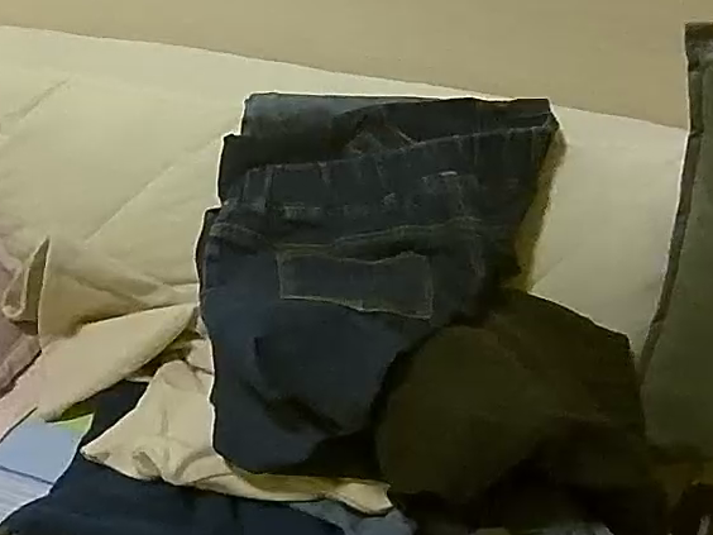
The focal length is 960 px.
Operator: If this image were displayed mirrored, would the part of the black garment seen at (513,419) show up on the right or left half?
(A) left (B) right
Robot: A
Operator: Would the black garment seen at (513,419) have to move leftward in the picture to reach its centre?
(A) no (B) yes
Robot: B
